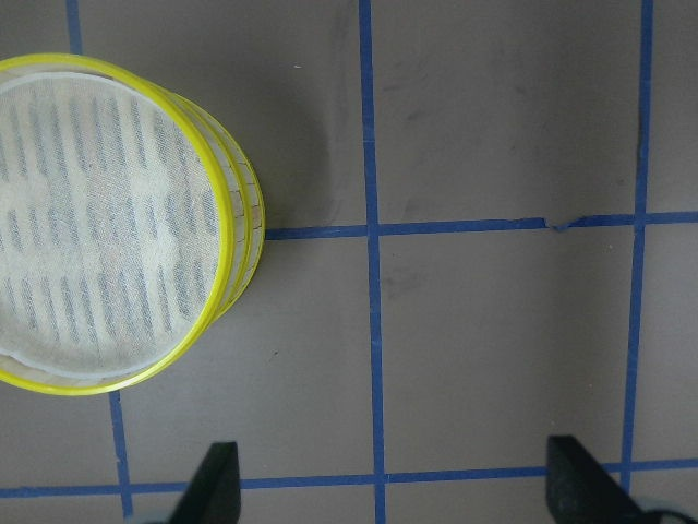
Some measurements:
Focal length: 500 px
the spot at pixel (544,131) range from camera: 43.2 centimetres.
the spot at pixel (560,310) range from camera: 45.8 centimetres.
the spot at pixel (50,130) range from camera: 34.2 centimetres.
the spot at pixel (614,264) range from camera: 45.1 centimetres.
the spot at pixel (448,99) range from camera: 42.7 centimetres.
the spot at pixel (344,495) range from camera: 48.6 centimetres.
